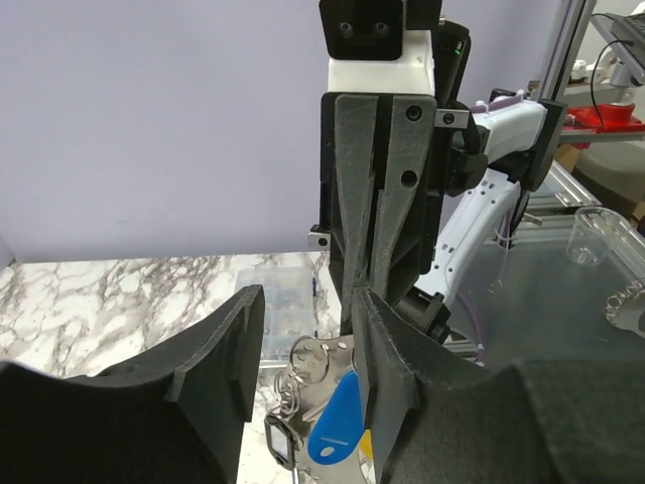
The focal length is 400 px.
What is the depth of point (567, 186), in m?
1.004
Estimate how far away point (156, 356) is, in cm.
8.1
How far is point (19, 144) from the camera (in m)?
0.685
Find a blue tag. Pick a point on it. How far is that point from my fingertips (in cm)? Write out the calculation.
Where the fingertips would meet: at (307, 297), depth ~ 14.9 cm
Blue tag: at (335, 438), depth ~ 16.3 cm
Ahead = object depth - fingertip depth = 16.3 - 14.9 = 1.4 cm
Right of the fingertips ~ 1.1 cm
Down from the fingertips ~ 6.0 cm
Total distance = sqrt(ahead**2 + right**2 + down**2) = sqrt(1.4**2 + 1.1**2 + 6.0**2) = 6.3 cm
